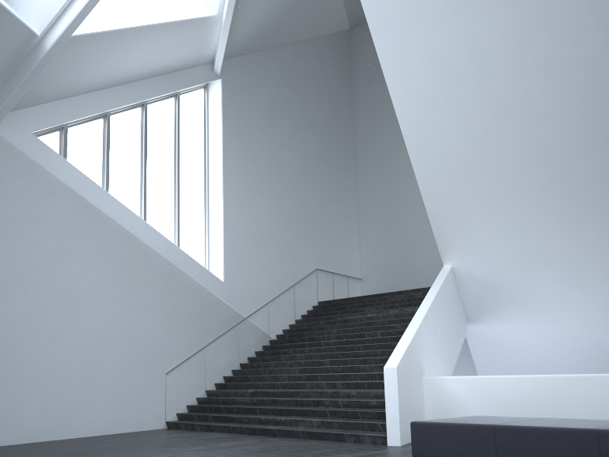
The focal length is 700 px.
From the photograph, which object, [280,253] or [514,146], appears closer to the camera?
[514,146]

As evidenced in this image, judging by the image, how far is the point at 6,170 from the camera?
43.7 ft

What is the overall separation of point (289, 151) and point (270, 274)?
4391 millimetres

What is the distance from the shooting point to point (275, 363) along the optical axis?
1798cm

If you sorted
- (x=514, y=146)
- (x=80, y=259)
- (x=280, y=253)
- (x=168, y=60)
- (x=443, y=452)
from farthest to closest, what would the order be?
1. (x=280, y=253)
2. (x=168, y=60)
3. (x=80, y=259)
4. (x=514, y=146)
5. (x=443, y=452)

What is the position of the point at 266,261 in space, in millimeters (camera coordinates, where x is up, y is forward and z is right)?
(-982, 20900, -1127)

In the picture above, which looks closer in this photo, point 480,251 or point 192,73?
point 480,251

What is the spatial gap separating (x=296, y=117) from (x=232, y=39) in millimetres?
4877

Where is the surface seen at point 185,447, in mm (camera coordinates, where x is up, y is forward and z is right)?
(-3707, 11700, -2017)

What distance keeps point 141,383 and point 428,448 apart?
8.93 metres

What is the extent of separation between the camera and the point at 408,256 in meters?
24.9

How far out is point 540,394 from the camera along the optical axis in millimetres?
11568

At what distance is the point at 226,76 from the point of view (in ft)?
66.7

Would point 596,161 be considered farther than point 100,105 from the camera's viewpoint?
No

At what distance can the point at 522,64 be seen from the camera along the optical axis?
1177cm

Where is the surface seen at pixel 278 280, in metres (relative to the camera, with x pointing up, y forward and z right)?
(-1.58, 21.33, -0.79)

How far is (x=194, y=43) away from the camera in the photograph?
17583 mm

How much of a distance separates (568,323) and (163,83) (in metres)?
11.3

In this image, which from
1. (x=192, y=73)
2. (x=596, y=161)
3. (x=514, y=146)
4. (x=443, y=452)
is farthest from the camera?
(x=192, y=73)

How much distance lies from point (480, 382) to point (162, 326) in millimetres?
7693

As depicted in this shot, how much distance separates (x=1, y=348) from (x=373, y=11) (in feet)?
30.1

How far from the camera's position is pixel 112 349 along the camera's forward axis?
1506 cm

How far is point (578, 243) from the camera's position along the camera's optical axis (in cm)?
1409
